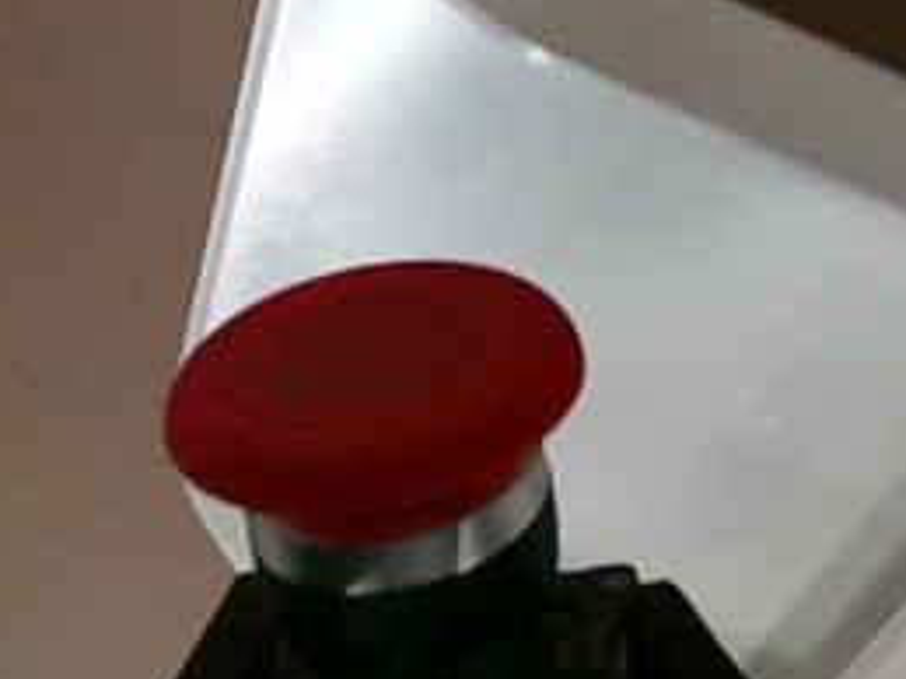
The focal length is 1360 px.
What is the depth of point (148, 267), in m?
0.67
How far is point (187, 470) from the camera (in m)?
0.12
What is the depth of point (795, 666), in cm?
49.1
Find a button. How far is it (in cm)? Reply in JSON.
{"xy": [372, 393], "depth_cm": 12.1}
